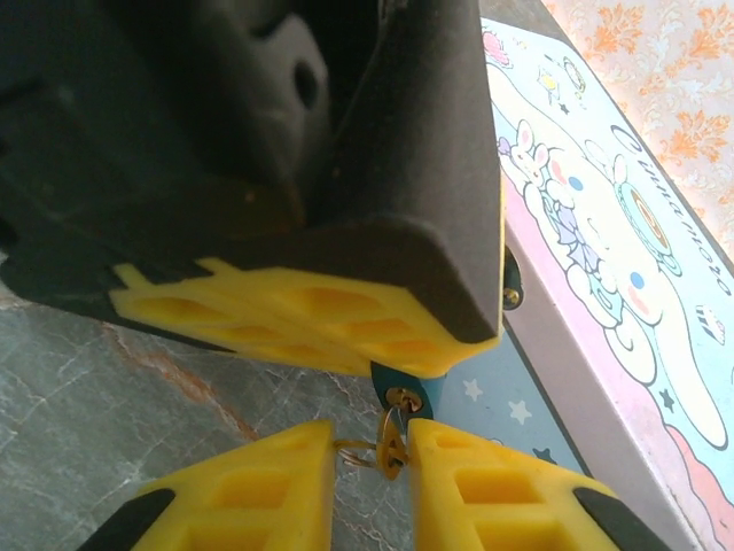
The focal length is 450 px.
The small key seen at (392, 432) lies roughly 0.9 cm from the fingertips.
